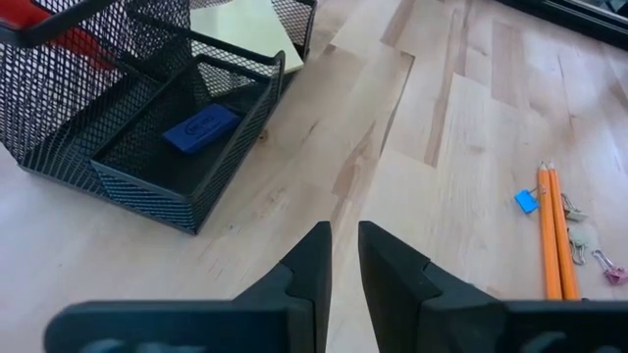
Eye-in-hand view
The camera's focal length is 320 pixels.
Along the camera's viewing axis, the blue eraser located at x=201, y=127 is 209 mm out.
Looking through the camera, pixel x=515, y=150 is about 282 mm away.
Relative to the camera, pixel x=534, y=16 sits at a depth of 523 mm.
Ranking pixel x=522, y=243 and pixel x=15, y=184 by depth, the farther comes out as pixel x=522, y=243.
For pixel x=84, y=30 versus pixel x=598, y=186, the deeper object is pixel x=598, y=186.
